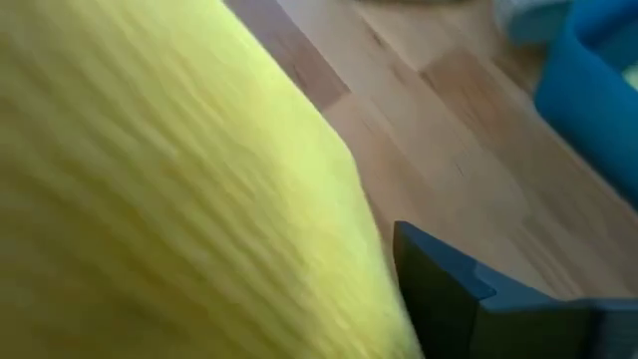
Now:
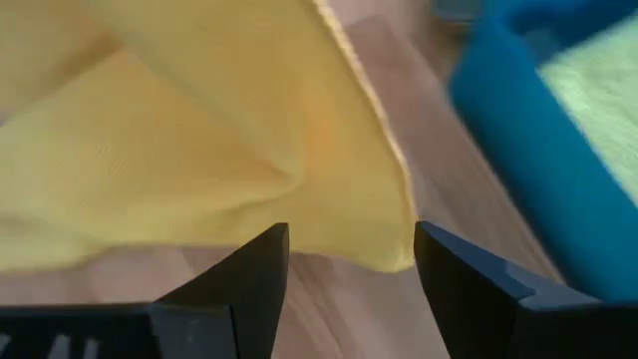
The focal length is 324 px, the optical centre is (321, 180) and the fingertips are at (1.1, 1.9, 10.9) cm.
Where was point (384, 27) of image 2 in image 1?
[468, 57]
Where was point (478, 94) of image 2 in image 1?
[564, 102]
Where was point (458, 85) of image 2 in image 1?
[541, 95]
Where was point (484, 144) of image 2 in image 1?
[575, 142]
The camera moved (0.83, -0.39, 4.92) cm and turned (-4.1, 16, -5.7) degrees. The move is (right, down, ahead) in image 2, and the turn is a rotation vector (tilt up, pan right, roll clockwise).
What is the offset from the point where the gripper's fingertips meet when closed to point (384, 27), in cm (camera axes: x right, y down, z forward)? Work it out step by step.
Same point in image 1: (468, 57)
Lens distortion: small
Without the rotation = (468, 57) rotated by (4.1, -16, 5.7) degrees = (383, 52)
Shift in y = 52 - 27 = 25 px
Pixels from centre = 52 - 180 = -128 px
Depth = (focal length * move down - pixels from centre * move ahead) / shift = (324 * (-0.39) - (-128) * 4.92) / 25 = (-126.36 - (-629.76)) / 25 = 503.4 / 25 = 20.1 cm
Right of the camera = (x - centre x) * depth / focal length = (384 - 321) * 20.1 / 324 = 3.9 cm
Down from the camera = (y - centre y) * depth / focal length = (27 - 180) * 20.1 / 324 = -9.5 cm
From the fingertips = (right, down, depth) - fingertips = (3.9, -9.5, 20.1) - (1.1, 1.9, 10.9) = (2.8, -11.4, 9.2) cm
Is that point where the fingertips would close? no
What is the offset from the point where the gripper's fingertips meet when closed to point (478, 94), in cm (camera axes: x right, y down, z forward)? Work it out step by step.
Same point in image 1: (564, 102)
Lens distortion: small, but there's too little parallax to triangulate reliably
Depth by eye ~ 17.1 cm
Right of the camera = (x - centre x) * depth / focal length = (478 - 321) * 17.1 / 324 = 8.3 cm
Down from the camera = (y - centre y) * depth / focal length = (94 - 180) * 17.1 / 324 = -4.5 cm
From the fingertips = (right, down, depth) - fingertips = (8.3, -4.5, 17.1) - (1.1, 1.9, 10.9) = (7.2, -6.4, 6.2) cm
Is that point where the fingertips would close? no
